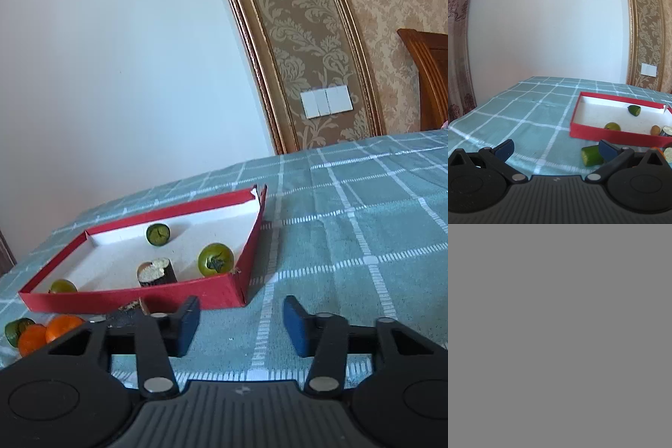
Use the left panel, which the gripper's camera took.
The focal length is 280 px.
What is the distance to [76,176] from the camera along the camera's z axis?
0.931m

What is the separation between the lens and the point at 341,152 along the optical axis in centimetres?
53.2

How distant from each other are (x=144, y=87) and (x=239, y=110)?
1.087 ft

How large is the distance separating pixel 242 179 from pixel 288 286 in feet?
1.159

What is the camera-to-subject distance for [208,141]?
3.017ft

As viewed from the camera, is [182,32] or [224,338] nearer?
[224,338]

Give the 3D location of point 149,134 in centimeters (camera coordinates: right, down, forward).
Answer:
(-25.5, -30.2, 90.0)

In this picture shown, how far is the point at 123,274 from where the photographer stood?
1.072ft

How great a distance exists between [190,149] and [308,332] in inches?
35.27

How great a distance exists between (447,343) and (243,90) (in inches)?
35.95

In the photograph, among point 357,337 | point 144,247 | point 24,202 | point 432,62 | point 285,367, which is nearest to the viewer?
point 357,337

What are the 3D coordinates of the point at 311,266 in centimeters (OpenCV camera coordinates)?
(7.5, 3.6, 23.1)

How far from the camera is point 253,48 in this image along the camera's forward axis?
72.8cm

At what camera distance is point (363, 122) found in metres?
0.828

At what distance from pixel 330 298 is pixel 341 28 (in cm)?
93.4

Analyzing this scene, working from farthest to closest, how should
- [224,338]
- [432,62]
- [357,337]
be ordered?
[432,62] > [224,338] > [357,337]

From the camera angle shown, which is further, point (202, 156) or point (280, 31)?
point (202, 156)

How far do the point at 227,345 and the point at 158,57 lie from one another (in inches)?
36.41

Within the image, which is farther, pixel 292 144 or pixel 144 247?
pixel 292 144

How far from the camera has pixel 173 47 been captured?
0.797 meters

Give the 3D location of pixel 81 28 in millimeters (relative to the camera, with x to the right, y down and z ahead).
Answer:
(-534, -713, 744)

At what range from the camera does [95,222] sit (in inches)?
24.99

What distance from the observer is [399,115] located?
34.13 inches
